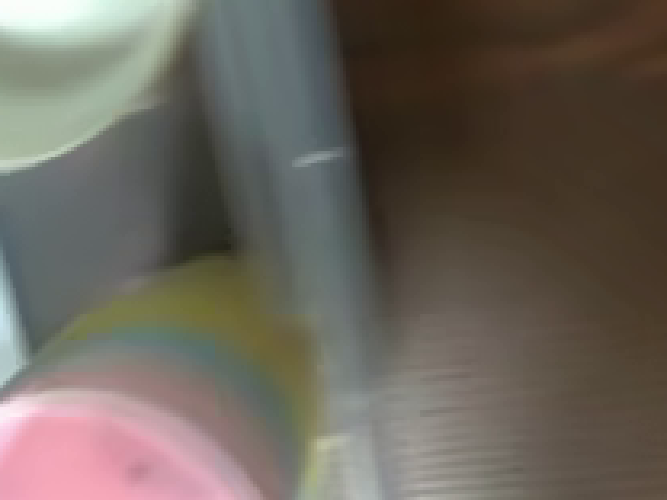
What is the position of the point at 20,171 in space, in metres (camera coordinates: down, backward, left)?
(-0.026, -0.342, 0.103)

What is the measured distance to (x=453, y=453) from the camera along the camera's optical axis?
35.5cm

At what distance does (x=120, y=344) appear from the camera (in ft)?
0.779

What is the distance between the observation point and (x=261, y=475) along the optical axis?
216mm

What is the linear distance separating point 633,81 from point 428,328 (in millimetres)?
101

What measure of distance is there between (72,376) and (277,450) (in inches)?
1.90

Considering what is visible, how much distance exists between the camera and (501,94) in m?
0.323

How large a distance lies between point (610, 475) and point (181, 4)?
0.691ft

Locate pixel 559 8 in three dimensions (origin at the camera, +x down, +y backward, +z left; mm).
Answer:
(-72, -315, -68)

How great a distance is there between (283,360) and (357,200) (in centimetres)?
7.6

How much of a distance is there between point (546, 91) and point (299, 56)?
0.077 m

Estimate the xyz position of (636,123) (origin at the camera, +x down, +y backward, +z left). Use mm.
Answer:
(-39, -322, -93)

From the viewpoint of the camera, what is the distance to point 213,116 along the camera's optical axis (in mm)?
332

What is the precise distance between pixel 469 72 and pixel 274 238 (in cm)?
8.2

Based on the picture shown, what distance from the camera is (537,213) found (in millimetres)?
332

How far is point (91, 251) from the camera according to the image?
34.7 cm

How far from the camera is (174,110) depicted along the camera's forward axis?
33.2cm

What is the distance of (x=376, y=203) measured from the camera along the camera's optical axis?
1.100 ft
